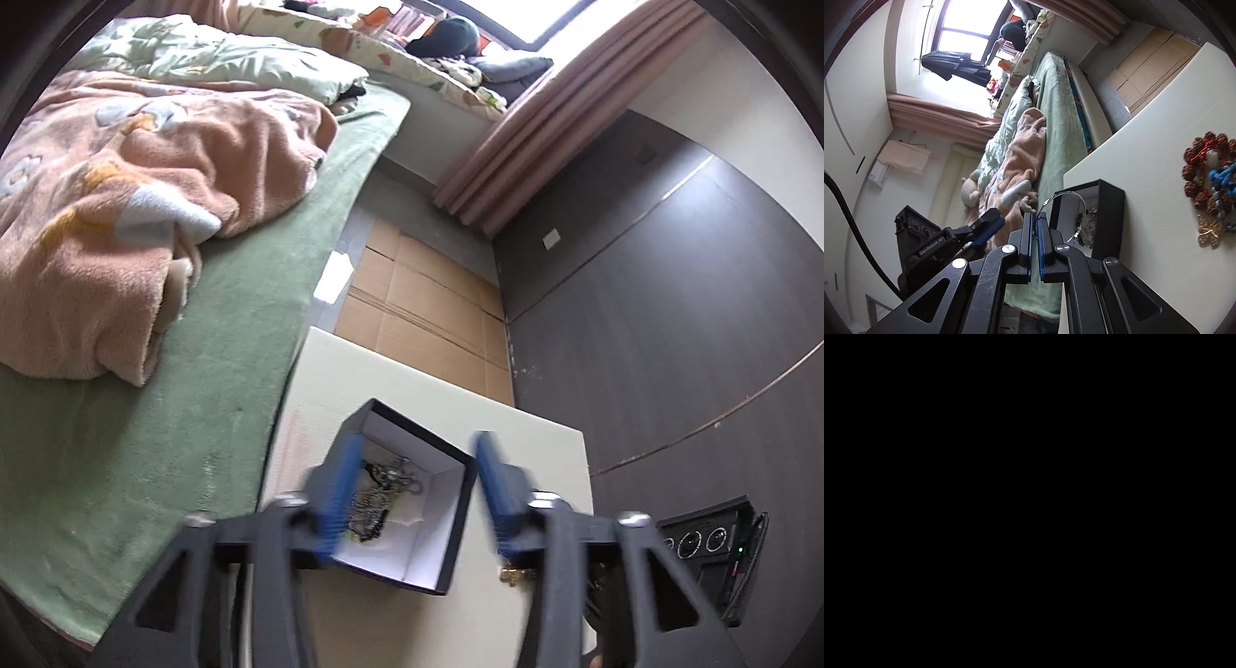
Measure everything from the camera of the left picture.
[INFO] depth of the cream table @ (412, 381): 32.3 cm
[INFO] the dark wall panel @ (670, 308) observed depth: 66.2 cm
[INFO] depth at the black box @ (411, 499): 25.3 cm
[INFO] the dark wall panel @ (670, 308) to pixel (463, 284) straight line: 84.3 cm
[INFO] range to pixel (652, 188): 78.9 cm
[INFO] the green sheet @ (196, 360) depth estimate: 20.7 cm
